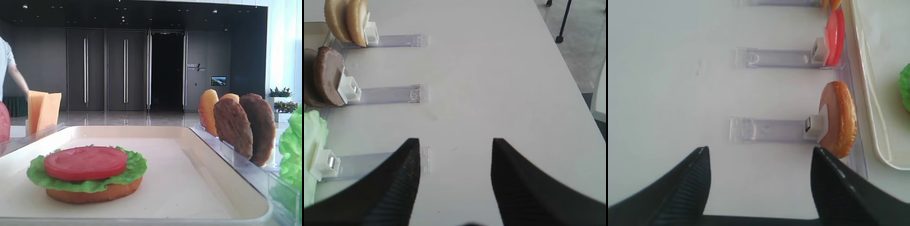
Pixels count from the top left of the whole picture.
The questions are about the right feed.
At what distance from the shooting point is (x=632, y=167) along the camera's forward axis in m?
0.318

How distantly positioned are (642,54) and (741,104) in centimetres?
19.6

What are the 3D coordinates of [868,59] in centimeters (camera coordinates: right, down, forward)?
(18.0, -7.1, 38.5)

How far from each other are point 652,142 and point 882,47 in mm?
396

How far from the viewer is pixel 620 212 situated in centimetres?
6.3

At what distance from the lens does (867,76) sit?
1.221 ft

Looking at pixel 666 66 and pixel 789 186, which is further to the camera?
pixel 666 66

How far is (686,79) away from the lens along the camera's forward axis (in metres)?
0.375

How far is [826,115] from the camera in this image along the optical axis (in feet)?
0.939

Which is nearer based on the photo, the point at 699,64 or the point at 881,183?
the point at 881,183

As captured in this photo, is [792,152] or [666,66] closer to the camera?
[792,152]

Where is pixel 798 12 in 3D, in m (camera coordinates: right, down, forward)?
(0.072, -0.167, 0.430)

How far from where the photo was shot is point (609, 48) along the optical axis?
1.320 ft

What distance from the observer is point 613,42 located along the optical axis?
0.407 m

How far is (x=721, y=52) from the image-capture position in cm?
39.6

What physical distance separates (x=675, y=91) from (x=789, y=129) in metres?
0.187

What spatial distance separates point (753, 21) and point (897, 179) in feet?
1.107
